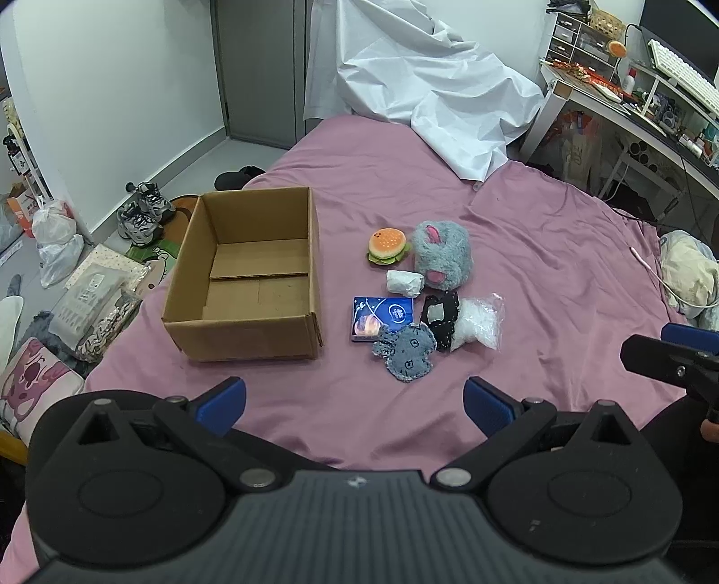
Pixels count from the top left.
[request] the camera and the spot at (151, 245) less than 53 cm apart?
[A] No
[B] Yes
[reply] A
